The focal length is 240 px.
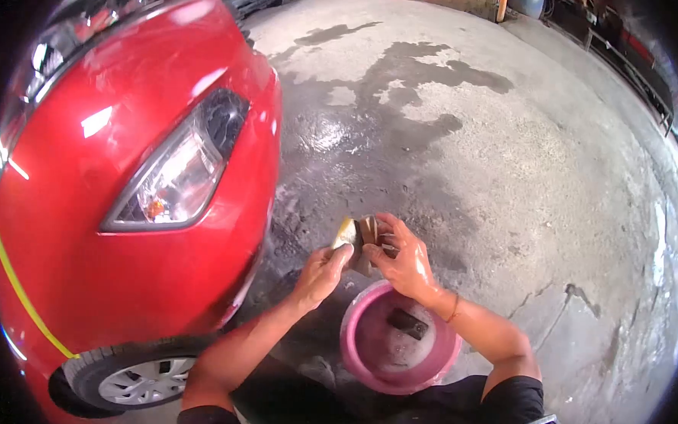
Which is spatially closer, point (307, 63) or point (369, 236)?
point (369, 236)

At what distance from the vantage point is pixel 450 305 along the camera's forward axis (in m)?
0.298

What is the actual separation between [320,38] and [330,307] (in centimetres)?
207.5

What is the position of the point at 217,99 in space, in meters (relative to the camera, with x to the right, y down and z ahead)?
(-0.206, -0.191, 0.325)

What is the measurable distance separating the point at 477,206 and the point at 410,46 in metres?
1.352

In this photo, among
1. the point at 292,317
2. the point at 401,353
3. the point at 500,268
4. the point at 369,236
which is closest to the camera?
the point at 292,317

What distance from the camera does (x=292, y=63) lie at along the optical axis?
146.4 centimetres

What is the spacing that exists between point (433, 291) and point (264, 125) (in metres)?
0.444

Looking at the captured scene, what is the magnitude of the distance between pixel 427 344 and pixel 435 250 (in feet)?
1.070

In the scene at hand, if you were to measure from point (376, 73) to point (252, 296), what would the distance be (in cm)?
137.0

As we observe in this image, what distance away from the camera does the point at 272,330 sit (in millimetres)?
309

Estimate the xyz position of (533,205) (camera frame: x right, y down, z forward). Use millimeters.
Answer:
(804, -35, 726)

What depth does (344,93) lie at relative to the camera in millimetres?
1166

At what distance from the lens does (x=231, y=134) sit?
377 millimetres

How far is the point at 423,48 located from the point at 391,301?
1719 mm

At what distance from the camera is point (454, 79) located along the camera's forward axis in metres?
1.130

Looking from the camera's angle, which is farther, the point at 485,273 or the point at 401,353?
the point at 485,273

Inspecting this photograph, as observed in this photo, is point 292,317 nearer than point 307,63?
Yes

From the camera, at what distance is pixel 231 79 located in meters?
0.337

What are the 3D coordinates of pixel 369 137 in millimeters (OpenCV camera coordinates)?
(134, -332, 997)

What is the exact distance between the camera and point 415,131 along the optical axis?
0.977 m

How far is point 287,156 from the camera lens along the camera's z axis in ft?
3.523

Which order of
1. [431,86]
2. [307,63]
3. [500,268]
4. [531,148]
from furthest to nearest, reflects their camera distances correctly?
1. [307,63]
2. [431,86]
3. [531,148]
4. [500,268]
